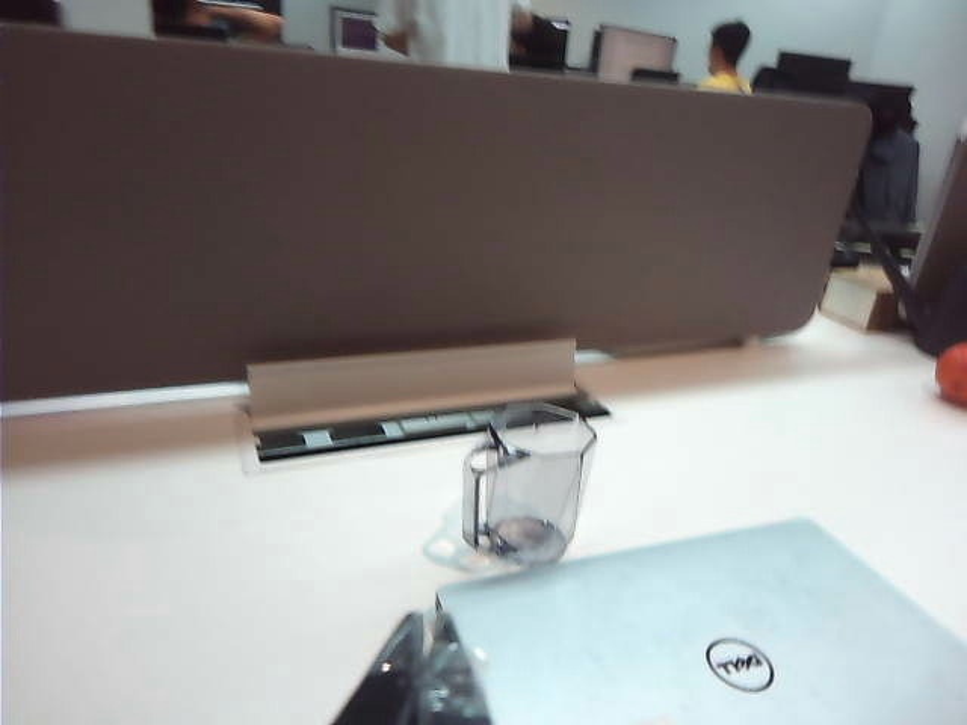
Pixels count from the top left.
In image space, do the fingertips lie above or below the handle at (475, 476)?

Below

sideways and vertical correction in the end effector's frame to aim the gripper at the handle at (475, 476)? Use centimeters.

Left 0.9 cm, down 22.1 cm

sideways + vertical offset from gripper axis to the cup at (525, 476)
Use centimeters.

Right 2.6 cm, down 22.2 cm

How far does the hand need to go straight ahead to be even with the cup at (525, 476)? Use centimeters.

31.8 cm

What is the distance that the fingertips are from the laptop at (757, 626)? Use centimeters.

42.7 cm

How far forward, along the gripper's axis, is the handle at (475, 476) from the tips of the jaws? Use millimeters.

316 mm

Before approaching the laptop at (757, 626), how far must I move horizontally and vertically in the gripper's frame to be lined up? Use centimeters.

Right 18.0 cm, down 29.3 cm

